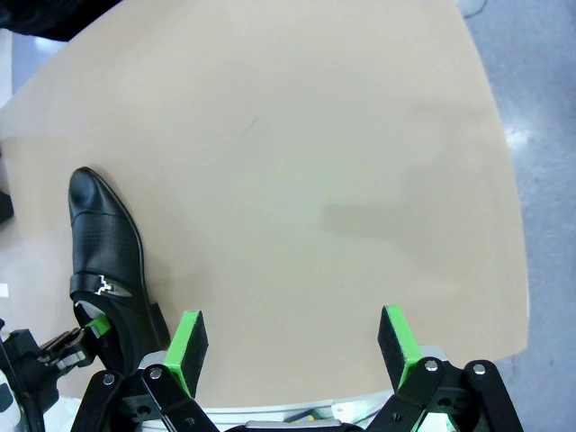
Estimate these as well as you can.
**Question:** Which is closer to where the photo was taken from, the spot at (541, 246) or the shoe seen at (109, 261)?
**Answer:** It's the shoe seen at (109, 261).

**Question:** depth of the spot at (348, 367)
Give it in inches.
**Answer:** The depth is 14.2 inches.

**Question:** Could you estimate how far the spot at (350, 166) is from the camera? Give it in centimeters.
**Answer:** It's about 32.1 centimeters away.

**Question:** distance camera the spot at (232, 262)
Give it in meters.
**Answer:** Roughly 0.366 meters.

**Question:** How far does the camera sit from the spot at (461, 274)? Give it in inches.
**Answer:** It's 12.4 inches away.

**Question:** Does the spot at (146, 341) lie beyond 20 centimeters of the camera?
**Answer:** Yep.

